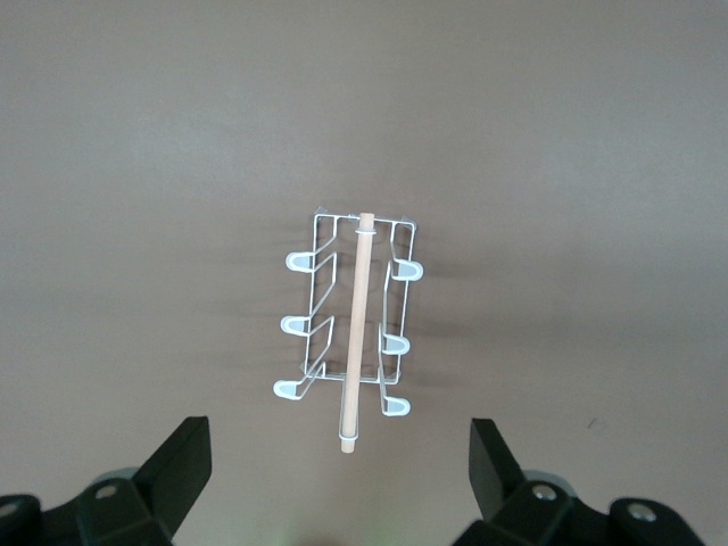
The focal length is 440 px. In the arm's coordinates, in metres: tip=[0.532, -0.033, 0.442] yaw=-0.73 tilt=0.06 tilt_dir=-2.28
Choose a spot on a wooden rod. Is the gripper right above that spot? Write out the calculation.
Wooden rod: pixel (365, 230)
Going straight down, the gripper lands at: (356, 302)
Gap right in the image ~ 0.010 m
Gap up in the image ~ 0.070 m
Image right, in the arm's axes = (cos(yaw), sin(yaw)) = (cos(-0.73), sin(-0.73)) = (0.745, -0.667)
Image up, in the arm's axes = (-sin(yaw), cos(yaw)) = (0.667, 0.745)
Move = gap right * image right + gap up * image up = 0.010 * (0.745, -0.667) + 0.070 * (0.667, 0.745) = (0.054, 0.045) m
Goal = tip + move = (0.532, -0.033) + (0.054, 0.045) = (0.586, 0.012) m
Length of the move = sqrt(0.054**2 + 0.045**2) = 0.070 m
Lined up (within 0.02 m)? 0.070 >= 0.02, so no
